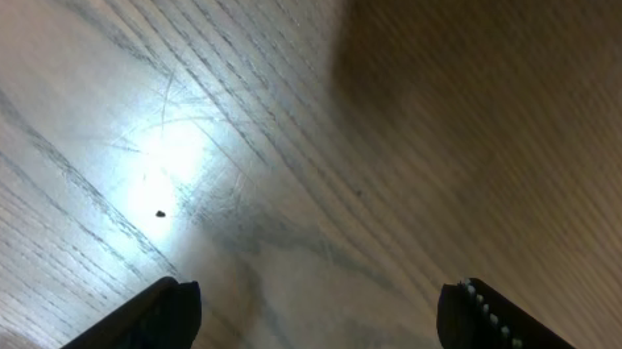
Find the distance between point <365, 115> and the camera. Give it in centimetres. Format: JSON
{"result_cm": 18.4}

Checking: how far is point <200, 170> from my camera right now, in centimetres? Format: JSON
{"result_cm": 19.5}

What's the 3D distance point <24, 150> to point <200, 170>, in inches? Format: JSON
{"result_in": 3.1}

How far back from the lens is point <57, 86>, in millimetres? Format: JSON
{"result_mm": 181}

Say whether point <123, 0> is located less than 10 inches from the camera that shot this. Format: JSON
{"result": true}

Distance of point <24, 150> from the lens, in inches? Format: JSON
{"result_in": 7.6}

